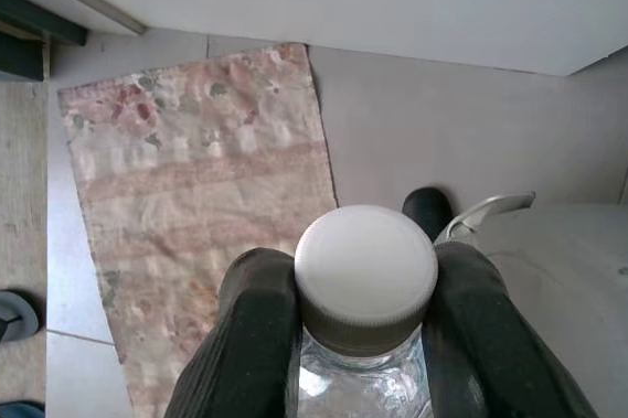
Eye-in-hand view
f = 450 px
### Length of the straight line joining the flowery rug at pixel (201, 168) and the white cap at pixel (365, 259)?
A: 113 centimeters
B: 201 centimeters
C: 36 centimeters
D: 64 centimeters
D

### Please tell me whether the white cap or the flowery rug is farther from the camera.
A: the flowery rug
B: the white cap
A

